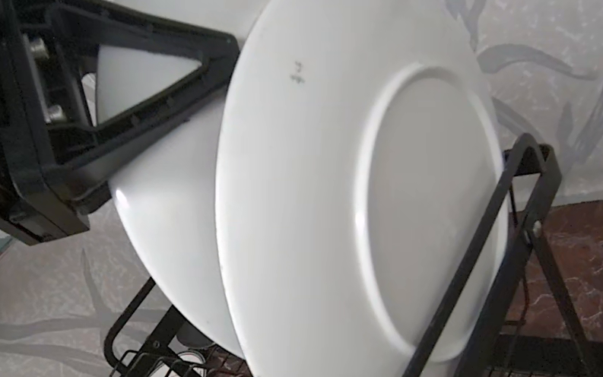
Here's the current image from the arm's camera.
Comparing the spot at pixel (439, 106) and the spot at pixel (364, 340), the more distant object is the spot at pixel (439, 106).
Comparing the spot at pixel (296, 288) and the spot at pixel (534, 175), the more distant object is the spot at pixel (534, 175).
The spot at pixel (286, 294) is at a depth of 16.8 centimetres.
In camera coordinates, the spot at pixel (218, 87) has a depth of 18.9 centimetres.
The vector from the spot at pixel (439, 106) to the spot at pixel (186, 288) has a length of 12.3 centimetres.
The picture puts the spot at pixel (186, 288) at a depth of 18.0 centimetres.
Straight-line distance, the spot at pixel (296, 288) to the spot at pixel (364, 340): 3.4 centimetres.
